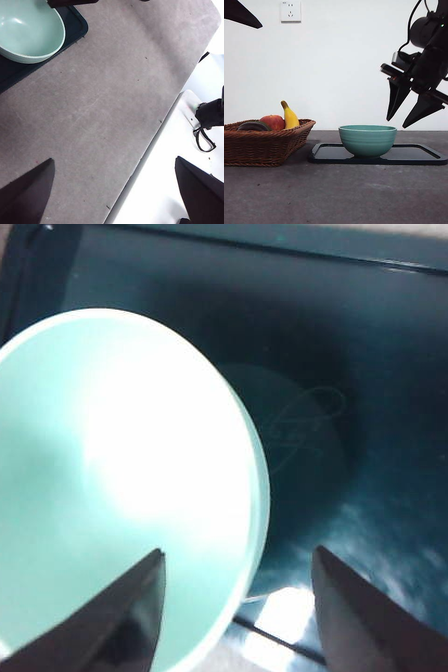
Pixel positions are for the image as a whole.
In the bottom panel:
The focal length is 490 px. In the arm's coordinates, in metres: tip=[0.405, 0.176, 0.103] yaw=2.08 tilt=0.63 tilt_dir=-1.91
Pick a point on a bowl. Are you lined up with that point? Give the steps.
Bowl: pixel (88, 480)
Going straight down, the gripper lands at: (257, 559)
Offset right in the image ≈ -0.092 m
Offset up in the image ≈ 0.022 m
Image right, in the arm's axes = (cos(yaw), sin(yaw)) = (cos(2.08), sin(2.08)) = (-0.487, 0.873)
Image up, in the arm's axes = (-sin(yaw), cos(yaw)) = (-0.873, -0.487)
Move = offset right · image right + offset up · image up = -0.092 · (-0.487, 0.873) + 0.022 · (-0.873, -0.487) = (0.026, -0.091) m
Target = tip + move = (0.405, 0.176) + (0.026, -0.091) = (0.431, 0.085) m
Length of the move = √(0.026² + (-0.091)²) = 0.095 m
Lined up (within 0.02 m)? 0.095 ≥ 0.02, so no
